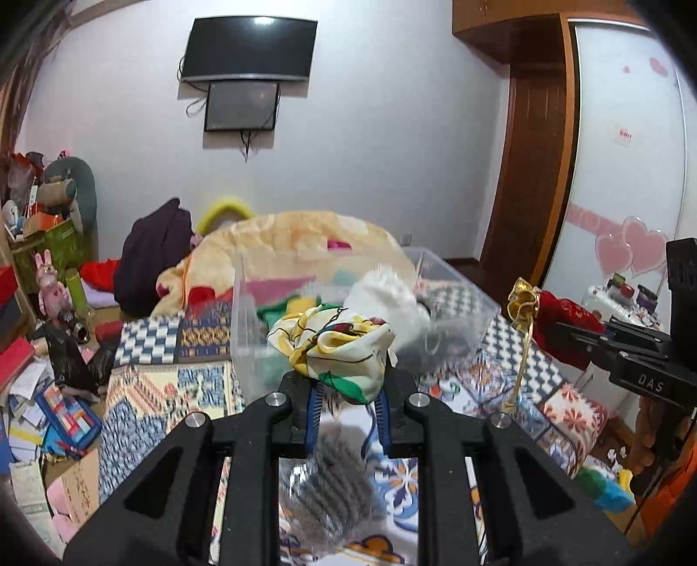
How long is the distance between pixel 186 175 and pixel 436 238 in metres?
1.931

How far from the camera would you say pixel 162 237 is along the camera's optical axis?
2.294 ft

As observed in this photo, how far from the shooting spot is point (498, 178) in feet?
6.713

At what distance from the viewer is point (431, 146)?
5.737ft

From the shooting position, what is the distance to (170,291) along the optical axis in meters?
0.560

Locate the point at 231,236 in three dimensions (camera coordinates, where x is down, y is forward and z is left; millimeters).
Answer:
(-143, 795, 378)

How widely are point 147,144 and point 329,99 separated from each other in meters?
1.118

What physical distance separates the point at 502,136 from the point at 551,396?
2.473 meters

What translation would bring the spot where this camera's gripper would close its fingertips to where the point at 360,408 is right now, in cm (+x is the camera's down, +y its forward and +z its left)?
(8.0, 9.1, -1.0)

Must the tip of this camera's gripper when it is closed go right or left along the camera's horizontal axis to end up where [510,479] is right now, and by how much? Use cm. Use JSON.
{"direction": "right", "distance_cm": 3.8}

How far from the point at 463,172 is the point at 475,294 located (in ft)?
6.819

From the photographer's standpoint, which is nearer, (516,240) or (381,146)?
(381,146)

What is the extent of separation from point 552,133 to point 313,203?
194.3cm

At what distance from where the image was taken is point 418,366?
9.97 inches

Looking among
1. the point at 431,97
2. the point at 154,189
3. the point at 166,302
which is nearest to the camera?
the point at 166,302

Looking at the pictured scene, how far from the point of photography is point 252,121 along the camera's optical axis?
120.0cm

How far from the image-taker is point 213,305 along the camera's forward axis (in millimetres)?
424

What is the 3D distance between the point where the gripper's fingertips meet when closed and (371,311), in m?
0.121

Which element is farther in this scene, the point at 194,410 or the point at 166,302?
the point at 166,302

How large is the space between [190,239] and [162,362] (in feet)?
2.347

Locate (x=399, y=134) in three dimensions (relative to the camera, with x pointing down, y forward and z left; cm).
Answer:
(-100.6, 161.7, -34.2)

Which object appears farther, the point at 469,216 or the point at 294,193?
the point at 469,216

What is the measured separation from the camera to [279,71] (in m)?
1.105

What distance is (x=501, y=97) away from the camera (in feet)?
5.668

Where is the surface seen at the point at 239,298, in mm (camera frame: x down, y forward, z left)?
(15, 219, 95)

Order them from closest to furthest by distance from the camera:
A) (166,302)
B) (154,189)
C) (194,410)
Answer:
(194,410) < (166,302) < (154,189)

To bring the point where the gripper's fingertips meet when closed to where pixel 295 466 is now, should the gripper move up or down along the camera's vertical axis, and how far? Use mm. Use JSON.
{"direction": "down", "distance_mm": 98}
